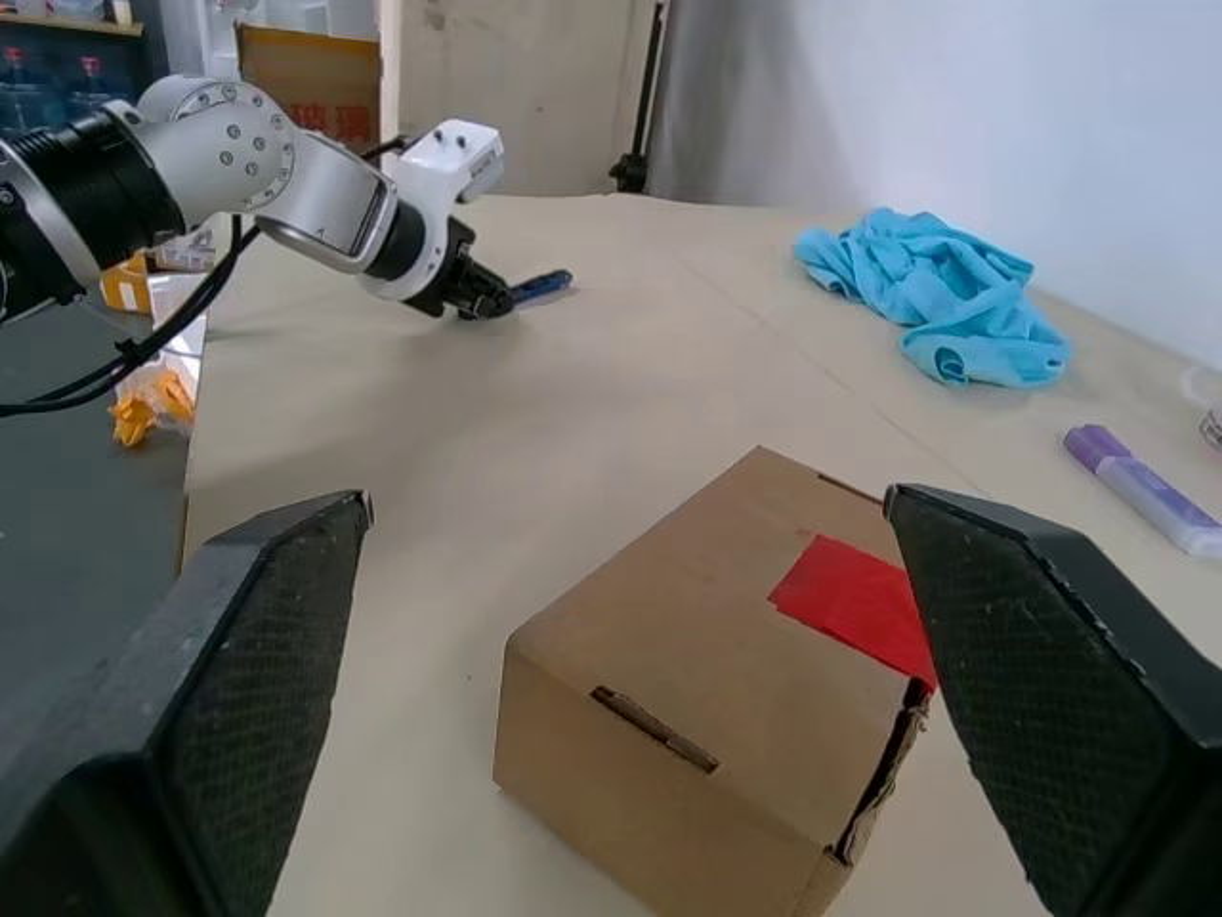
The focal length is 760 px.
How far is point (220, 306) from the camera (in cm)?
46.9
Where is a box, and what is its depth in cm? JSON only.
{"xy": [707, 744], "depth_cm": 17.3}
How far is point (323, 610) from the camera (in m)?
0.084
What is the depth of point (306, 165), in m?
0.360
